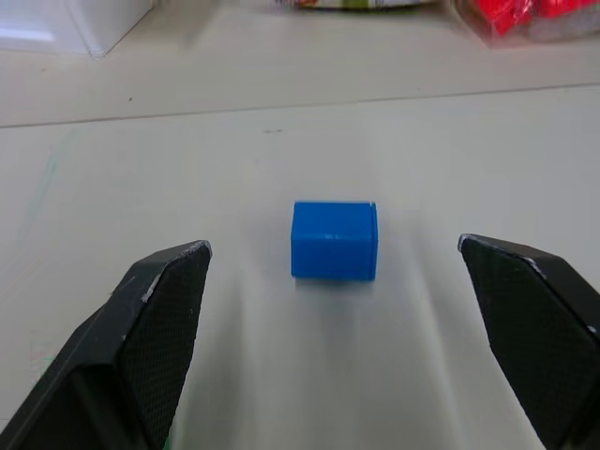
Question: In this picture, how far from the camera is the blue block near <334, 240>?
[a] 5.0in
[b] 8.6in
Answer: a

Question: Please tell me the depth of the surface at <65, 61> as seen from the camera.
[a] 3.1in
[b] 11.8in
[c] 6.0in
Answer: b

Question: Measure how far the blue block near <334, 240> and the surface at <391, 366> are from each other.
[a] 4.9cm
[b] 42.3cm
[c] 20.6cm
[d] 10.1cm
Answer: a

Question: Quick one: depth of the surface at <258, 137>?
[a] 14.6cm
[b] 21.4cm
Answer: b

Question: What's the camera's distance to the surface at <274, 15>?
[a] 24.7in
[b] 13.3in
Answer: b

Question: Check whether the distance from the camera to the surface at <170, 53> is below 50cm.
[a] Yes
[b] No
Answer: a

